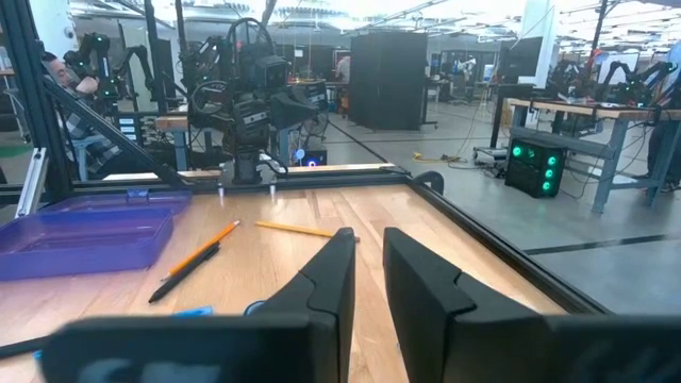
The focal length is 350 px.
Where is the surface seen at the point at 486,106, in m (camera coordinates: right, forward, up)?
(2.119, 4.921, 1.203)

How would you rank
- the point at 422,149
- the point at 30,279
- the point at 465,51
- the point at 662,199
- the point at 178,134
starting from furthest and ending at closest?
1. the point at 465,51
2. the point at 422,149
3. the point at 662,199
4. the point at 178,134
5. the point at 30,279

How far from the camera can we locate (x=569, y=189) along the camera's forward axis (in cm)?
325.0

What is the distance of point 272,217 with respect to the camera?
0.626 meters

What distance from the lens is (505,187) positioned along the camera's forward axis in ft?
11.083

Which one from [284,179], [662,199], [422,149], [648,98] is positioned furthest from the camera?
[422,149]

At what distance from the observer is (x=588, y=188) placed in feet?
10.410

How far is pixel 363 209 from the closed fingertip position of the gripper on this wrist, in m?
0.566

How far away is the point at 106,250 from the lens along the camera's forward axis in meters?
0.430

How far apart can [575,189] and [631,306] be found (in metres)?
1.805

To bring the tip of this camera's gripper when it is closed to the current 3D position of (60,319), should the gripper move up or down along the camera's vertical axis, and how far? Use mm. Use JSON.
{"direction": "down", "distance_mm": 118}

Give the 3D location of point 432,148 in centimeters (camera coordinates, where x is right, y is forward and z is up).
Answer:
(116.5, 429.0, 52.9)

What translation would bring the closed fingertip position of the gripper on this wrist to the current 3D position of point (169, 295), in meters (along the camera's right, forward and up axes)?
(-0.209, 0.295, -0.104)

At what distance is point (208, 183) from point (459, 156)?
12.404ft

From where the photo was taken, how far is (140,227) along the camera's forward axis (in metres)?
0.557

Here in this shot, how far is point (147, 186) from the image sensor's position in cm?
71.7

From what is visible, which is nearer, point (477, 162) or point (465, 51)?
point (477, 162)

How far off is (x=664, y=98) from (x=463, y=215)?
3.282 metres

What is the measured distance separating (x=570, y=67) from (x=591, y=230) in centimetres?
158.2

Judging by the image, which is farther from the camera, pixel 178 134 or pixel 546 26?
pixel 546 26

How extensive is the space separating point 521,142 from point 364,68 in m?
2.495

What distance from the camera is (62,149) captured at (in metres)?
0.657

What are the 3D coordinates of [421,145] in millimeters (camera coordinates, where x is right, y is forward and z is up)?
(1066, 4430, 587)

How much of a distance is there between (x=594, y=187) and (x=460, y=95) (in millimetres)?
2412

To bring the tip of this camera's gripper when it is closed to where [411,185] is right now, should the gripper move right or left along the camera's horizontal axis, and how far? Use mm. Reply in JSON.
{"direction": "right", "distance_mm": 157}

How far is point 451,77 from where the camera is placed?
501.2 centimetres
